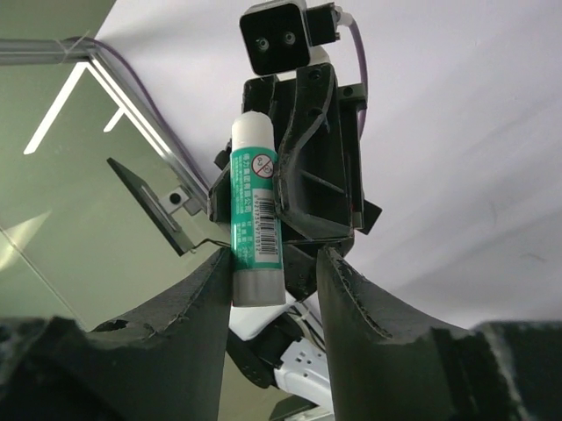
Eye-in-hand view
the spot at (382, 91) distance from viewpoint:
59.0cm
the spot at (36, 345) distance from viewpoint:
3.3cm
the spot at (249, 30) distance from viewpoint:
24.8cm
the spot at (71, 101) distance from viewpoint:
106.8cm
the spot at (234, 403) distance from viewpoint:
126.1cm
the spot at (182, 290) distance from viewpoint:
9.7cm
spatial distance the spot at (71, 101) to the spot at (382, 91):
90.6cm
